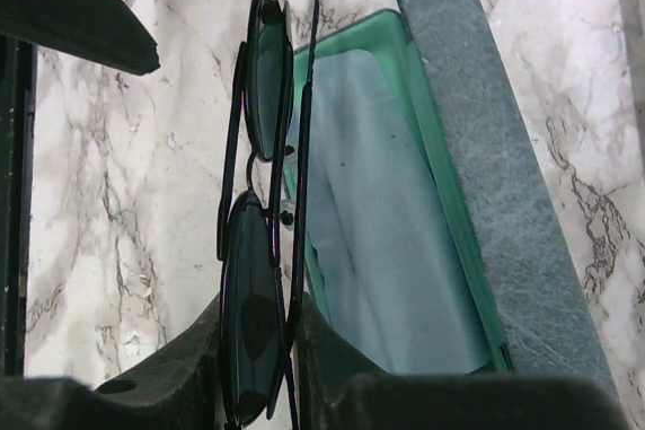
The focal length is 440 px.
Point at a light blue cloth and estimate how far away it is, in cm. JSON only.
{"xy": [400, 305], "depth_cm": 17.3}
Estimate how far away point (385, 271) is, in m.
0.18
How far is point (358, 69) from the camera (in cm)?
19.2
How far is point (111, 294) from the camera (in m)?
0.25
